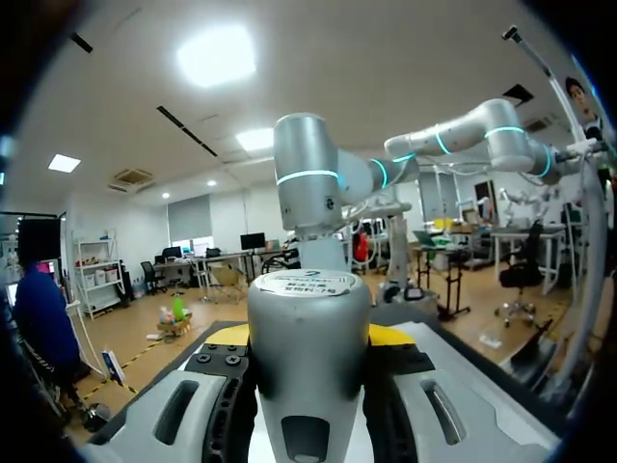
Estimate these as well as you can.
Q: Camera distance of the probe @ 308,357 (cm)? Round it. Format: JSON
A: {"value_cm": 6}
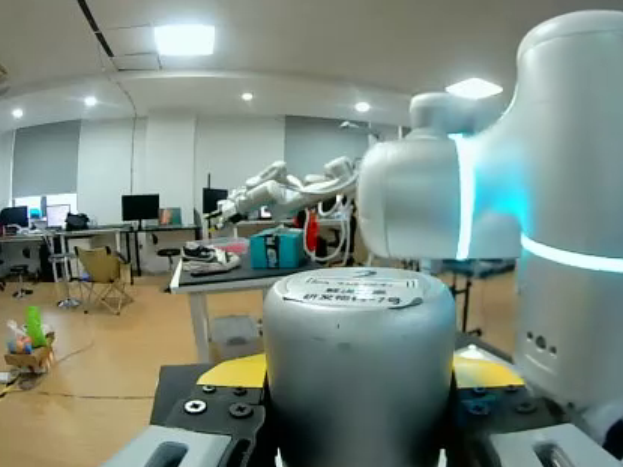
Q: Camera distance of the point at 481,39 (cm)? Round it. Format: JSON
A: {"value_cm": 233}
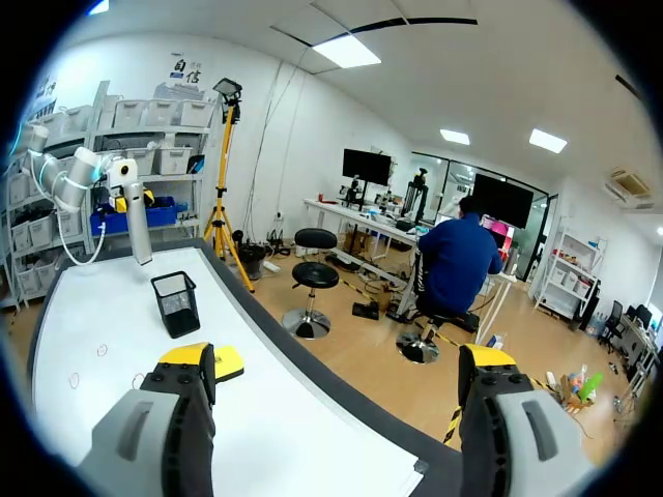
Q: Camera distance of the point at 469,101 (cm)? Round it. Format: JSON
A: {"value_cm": 209}
